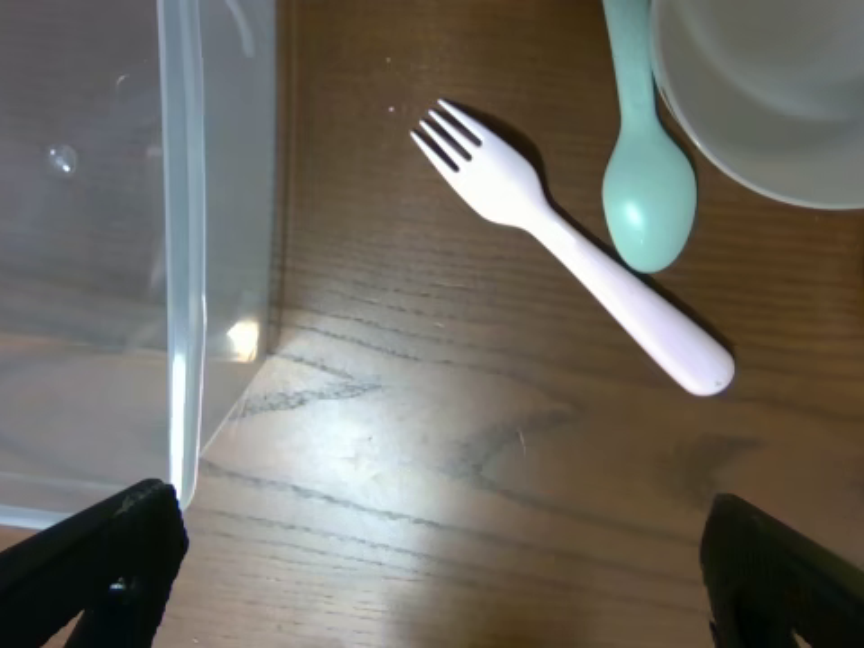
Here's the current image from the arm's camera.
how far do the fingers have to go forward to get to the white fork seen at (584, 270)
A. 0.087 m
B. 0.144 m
B. 0.144 m
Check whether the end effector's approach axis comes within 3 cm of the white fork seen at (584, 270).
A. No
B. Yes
A. No
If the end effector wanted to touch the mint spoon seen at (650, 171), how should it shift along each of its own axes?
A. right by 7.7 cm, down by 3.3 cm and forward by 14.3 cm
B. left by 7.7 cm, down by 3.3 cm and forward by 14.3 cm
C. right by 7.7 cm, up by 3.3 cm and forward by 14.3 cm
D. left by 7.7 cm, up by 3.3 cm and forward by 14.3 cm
C. right by 7.7 cm, up by 3.3 cm and forward by 14.3 cm
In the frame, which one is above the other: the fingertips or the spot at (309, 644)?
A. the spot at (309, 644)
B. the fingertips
B. the fingertips
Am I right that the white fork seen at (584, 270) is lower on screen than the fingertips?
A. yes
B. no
B. no
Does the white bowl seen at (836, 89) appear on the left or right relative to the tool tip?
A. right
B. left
A. right
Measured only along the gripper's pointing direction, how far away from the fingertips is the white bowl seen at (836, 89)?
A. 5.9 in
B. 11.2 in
A. 5.9 in
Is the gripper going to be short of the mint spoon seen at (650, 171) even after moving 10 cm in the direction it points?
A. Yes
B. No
A. Yes
